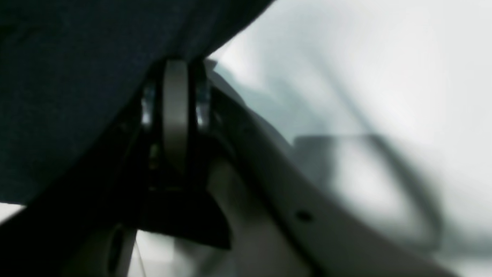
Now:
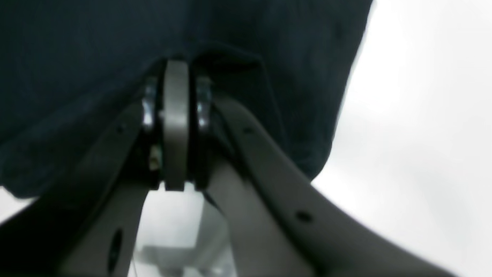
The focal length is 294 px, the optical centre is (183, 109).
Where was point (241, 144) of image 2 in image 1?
on the gripper
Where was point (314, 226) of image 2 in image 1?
on the gripper
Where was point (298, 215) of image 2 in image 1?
on the gripper
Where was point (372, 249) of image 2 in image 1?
on the gripper
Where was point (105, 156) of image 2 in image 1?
on the gripper
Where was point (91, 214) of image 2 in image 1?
on the gripper
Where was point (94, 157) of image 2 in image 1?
on the gripper
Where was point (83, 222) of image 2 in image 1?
on the gripper
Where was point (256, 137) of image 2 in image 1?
on the gripper
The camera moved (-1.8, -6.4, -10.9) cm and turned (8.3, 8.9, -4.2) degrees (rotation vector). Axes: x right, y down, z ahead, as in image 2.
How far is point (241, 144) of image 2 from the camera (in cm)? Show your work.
Same point in image 1: it moves with the camera, so can't triangulate
Depth by eye ≈ 7.6 cm
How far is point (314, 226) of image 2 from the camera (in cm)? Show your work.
Same point in image 1: it moves with the camera, so can't triangulate
Depth by eye ≈ 5.5 cm
